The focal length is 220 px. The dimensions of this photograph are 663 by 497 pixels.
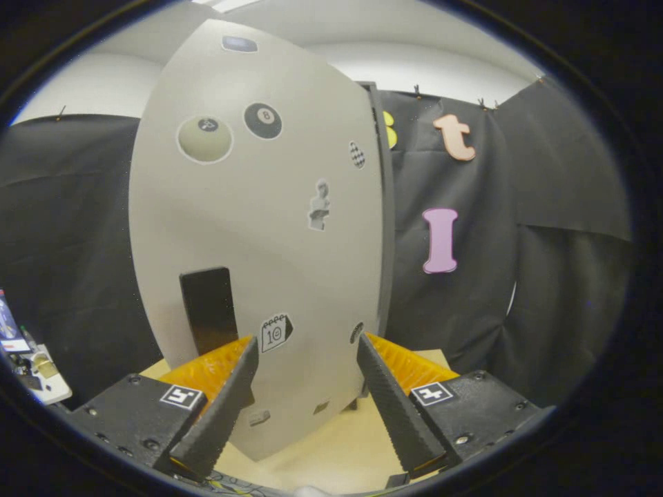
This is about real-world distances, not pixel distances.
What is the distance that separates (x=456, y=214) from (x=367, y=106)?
70.7 centimetres

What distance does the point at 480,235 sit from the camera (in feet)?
2.751

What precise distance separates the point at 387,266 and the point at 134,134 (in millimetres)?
1415

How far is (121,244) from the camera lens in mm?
723

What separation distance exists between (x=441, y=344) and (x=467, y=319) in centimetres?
19.7

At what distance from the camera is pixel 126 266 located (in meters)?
0.743

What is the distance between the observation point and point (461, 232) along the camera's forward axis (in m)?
0.858

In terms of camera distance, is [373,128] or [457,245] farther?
[457,245]

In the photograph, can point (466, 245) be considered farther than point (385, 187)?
Yes

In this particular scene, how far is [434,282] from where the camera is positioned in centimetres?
90.3

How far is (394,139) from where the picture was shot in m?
0.857

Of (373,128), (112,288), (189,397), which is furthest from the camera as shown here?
(112,288)

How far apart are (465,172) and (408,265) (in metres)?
0.563

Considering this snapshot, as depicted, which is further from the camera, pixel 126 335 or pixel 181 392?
pixel 126 335

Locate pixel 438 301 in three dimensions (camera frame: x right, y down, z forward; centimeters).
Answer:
(49.7, 27.3, 90.8)

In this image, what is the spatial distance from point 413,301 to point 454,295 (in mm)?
204

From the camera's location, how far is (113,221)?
0.678 m

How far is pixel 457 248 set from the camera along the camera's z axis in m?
0.869

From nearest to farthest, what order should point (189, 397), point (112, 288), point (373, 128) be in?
1. point (189, 397)
2. point (373, 128)
3. point (112, 288)

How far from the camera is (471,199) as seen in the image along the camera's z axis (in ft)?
2.724

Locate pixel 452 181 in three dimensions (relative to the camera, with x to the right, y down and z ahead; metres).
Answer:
(0.546, -0.333, 0.839)

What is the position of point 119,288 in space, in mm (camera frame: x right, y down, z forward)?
(-1028, 227, 699)

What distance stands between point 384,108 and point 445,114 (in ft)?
1.050
